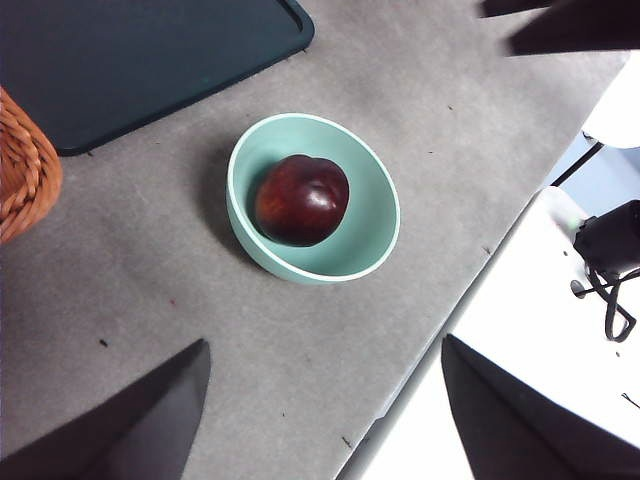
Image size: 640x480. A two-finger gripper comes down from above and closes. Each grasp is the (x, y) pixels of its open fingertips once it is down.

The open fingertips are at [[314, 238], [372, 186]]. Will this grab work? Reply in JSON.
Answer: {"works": false, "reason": "blocked"}

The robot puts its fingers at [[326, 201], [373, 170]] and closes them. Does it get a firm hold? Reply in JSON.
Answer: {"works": false, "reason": "blocked"}

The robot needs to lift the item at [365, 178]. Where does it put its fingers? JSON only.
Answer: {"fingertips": [[321, 236], [364, 289]]}

